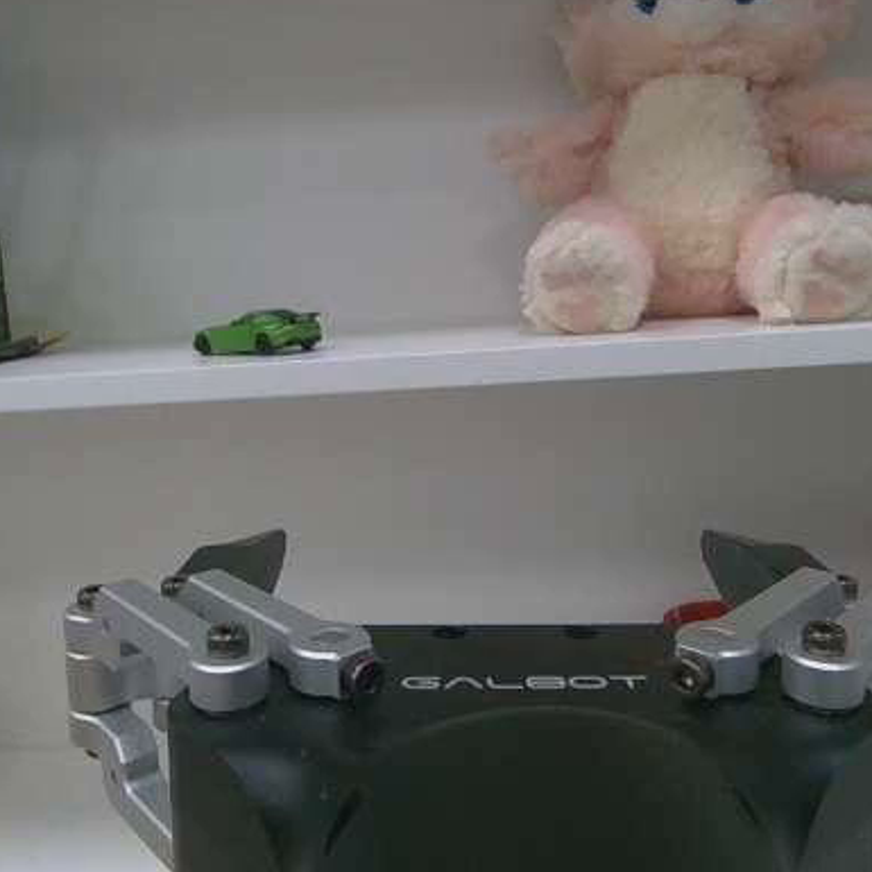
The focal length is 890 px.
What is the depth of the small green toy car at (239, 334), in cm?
54.0
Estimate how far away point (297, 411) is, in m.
0.709
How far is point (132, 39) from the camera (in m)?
0.690
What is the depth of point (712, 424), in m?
0.680
